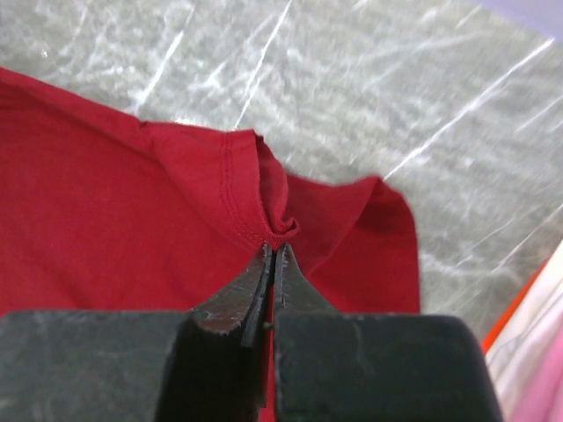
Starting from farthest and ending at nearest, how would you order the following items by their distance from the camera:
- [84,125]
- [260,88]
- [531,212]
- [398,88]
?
[84,125] > [260,88] > [398,88] > [531,212]

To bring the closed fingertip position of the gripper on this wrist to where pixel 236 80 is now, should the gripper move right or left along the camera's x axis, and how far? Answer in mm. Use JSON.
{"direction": "left", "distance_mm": 48}

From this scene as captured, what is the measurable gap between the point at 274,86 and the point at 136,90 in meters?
0.15

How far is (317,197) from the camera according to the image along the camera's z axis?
0.31 meters

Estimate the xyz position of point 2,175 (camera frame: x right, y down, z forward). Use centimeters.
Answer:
(-32.0, -3.8, 38.2)

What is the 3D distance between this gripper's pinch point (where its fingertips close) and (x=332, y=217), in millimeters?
149

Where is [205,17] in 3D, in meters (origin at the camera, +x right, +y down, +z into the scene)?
(-0.089, -0.205, 0.366)

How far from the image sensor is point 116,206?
353mm

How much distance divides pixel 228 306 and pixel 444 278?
25.9cm

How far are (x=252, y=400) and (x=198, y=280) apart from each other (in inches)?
10.74

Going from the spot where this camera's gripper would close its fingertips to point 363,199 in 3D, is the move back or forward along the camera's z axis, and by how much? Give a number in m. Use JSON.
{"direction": "forward", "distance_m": 0.143}

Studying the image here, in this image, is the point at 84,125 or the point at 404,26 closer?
the point at 404,26

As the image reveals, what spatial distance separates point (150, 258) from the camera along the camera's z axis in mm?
341

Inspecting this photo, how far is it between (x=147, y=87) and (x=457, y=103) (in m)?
0.31

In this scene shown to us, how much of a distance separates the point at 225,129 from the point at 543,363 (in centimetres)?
31.3

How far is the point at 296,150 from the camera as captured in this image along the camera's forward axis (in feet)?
1.08

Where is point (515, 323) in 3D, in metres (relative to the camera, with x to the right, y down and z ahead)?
(0.166, 0.083, 0.249)

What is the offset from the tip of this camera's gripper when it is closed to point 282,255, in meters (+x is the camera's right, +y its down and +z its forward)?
(0.003, -0.002, -0.023)

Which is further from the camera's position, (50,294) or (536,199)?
(50,294)

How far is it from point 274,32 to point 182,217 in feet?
0.69

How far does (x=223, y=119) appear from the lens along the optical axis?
0.35 meters

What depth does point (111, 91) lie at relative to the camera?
37.5 cm

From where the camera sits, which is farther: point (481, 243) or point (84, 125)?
point (84, 125)

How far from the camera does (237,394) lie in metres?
0.06

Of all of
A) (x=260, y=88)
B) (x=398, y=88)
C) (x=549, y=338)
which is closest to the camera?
(x=549, y=338)

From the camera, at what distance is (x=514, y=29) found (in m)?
0.31

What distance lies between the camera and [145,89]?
368 millimetres
